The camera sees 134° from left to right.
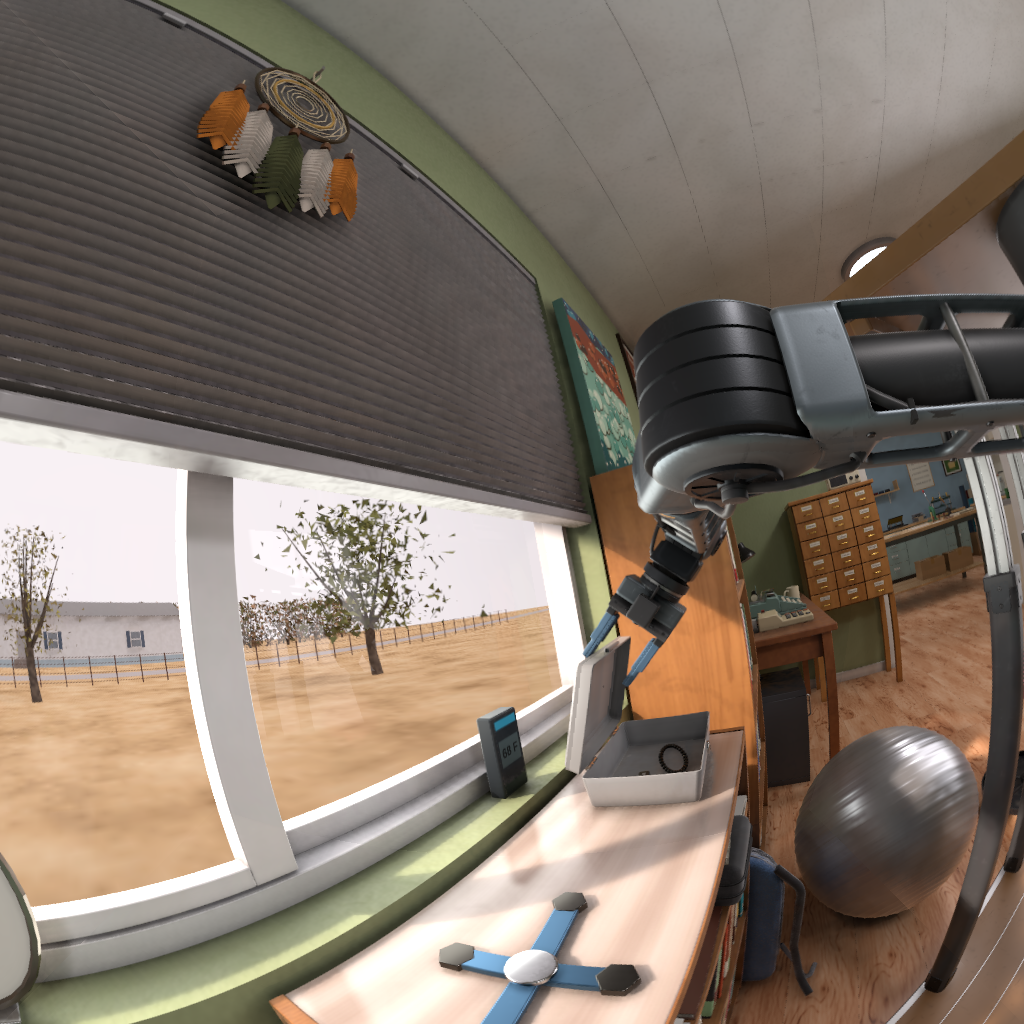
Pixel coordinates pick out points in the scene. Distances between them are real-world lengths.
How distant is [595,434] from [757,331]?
925 mm

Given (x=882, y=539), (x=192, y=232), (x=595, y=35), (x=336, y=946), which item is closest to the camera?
(x=336, y=946)

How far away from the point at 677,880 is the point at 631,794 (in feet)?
0.621

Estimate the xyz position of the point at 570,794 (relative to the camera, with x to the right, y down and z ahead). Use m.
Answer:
(0.090, 0.436, 0.576)

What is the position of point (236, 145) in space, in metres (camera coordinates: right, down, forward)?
(-0.331, -0.440, 0.319)

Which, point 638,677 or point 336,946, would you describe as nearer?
point 336,946

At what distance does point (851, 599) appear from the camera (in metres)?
2.185

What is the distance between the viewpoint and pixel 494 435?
766 mm

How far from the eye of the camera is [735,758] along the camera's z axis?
0.548m

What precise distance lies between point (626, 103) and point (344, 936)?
1834mm

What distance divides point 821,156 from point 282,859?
234.9cm

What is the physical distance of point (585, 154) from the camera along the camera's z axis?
110.1cm

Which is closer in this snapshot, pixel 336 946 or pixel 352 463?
pixel 336 946

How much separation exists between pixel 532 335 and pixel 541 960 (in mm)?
1169

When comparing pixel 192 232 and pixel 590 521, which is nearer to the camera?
pixel 192 232

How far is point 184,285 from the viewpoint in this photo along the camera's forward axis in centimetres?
30.4

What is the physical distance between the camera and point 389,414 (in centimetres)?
53.8

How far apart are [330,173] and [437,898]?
0.946 m

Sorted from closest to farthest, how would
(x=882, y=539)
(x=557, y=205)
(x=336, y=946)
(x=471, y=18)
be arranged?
(x=336, y=946)
(x=471, y=18)
(x=557, y=205)
(x=882, y=539)

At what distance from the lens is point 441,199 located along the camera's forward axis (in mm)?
824

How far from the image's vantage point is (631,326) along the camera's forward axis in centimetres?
221.3

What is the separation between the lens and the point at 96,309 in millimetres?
225

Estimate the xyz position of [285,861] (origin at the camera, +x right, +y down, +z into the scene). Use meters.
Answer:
(-0.233, 0.360, 0.307)
